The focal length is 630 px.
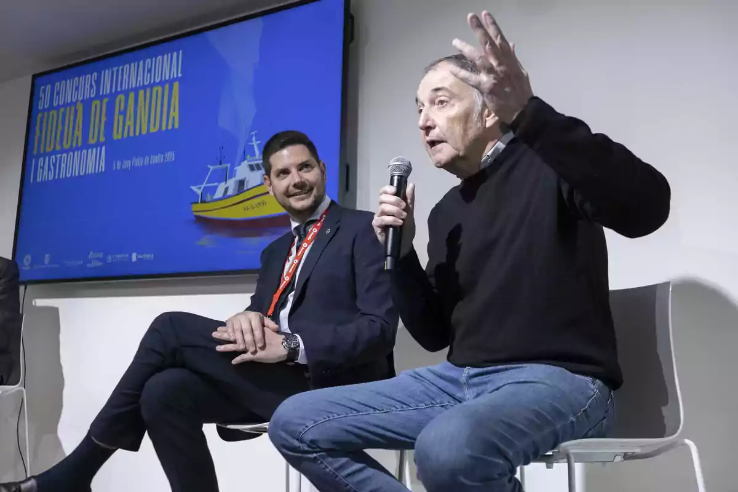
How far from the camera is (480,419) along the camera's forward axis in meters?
0.93

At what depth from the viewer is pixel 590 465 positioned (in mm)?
1828

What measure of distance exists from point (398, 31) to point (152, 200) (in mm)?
1263

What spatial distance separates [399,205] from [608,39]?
117cm

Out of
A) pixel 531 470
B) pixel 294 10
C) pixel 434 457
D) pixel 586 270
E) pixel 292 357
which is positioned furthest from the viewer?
pixel 294 10

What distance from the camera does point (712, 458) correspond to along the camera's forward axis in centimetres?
169

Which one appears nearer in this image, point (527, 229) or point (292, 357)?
point (527, 229)

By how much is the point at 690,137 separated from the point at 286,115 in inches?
55.6

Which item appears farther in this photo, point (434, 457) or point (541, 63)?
point (541, 63)

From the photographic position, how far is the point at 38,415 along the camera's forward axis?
2980mm

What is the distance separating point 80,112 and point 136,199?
2.11 feet

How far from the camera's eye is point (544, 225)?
115 centimetres

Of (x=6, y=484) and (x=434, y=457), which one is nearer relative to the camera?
(x=434, y=457)

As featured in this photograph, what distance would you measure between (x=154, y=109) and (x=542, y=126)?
2277 mm

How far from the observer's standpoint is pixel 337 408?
44.8 inches

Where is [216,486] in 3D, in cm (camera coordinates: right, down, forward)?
(-37, 58, 152)

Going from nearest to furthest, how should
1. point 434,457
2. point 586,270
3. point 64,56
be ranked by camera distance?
1. point 434,457
2. point 586,270
3. point 64,56

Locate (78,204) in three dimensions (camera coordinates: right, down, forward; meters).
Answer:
(-1.36, -0.19, 2.96)

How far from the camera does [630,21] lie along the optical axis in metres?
1.98

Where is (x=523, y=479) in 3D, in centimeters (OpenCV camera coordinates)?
(45, 68, 185)

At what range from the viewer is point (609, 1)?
6.64 ft

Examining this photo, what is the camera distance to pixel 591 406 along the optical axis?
1064mm

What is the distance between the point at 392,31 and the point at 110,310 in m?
1.72
